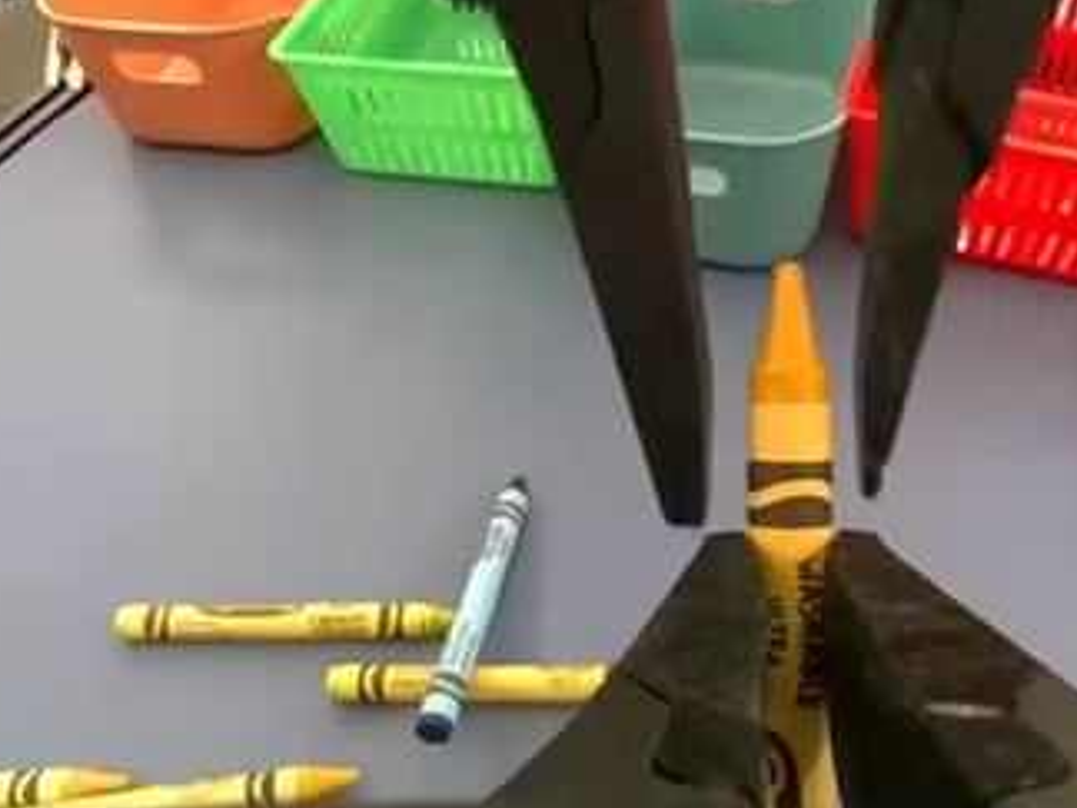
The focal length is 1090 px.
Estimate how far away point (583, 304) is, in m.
0.374
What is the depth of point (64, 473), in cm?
32.1
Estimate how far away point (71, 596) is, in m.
0.290
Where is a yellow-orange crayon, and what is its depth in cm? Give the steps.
Position in the image: (377, 620)
Edges: (114, 621), (450, 621)
Apparent span = 450 - 114 = 336 px
Physical span ≈ 8.6 cm
Distance = focal length * physical span / apparent span = 1090 * 8.6 / 336 = 27.9 cm
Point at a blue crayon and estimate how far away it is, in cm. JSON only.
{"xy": [510, 510], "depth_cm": 29.9}
